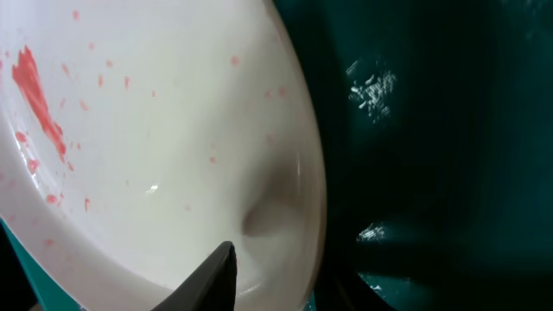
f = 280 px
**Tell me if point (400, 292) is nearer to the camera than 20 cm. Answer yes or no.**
yes

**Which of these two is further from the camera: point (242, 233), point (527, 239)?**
point (242, 233)

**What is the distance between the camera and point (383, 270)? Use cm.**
9.0 cm

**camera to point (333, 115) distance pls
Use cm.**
8.1 cm

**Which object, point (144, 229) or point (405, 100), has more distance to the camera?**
point (144, 229)

